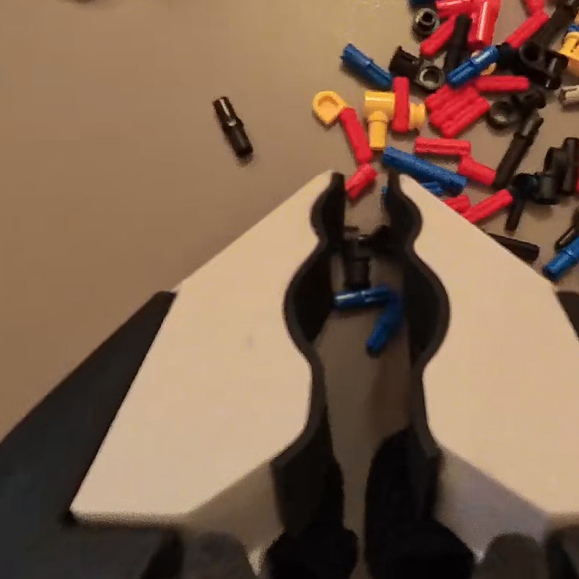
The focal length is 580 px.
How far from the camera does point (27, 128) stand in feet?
0.538

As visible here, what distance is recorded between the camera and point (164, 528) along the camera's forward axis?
6.8 cm

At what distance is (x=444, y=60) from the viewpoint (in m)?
0.154

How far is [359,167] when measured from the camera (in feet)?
0.500

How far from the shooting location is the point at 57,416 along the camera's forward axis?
8.1 centimetres

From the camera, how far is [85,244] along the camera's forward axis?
16.1 centimetres

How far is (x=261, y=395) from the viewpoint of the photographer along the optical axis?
3.16 inches
